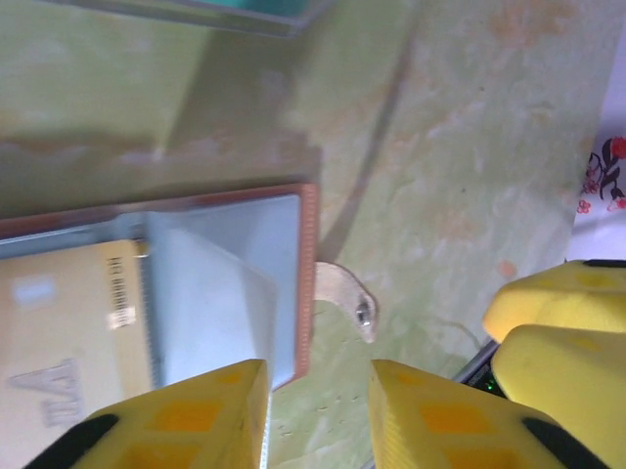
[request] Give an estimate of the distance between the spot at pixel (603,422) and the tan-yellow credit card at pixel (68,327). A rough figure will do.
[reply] 5 inches
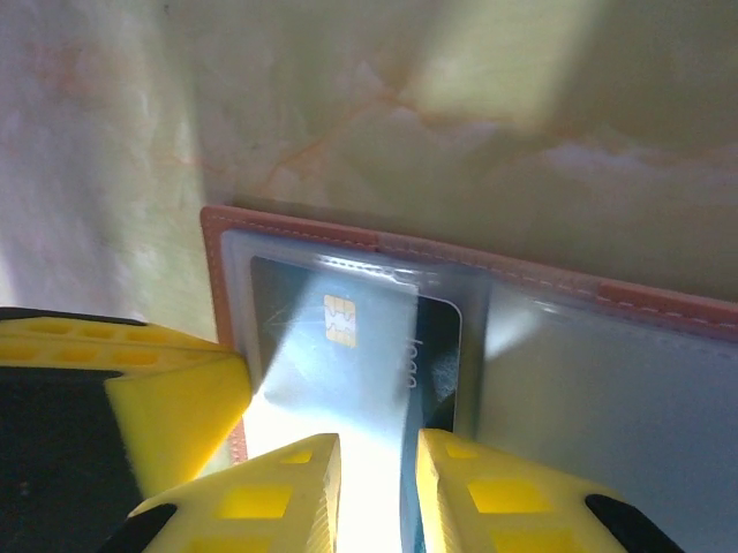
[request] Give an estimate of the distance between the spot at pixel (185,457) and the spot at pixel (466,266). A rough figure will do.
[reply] 3 inches
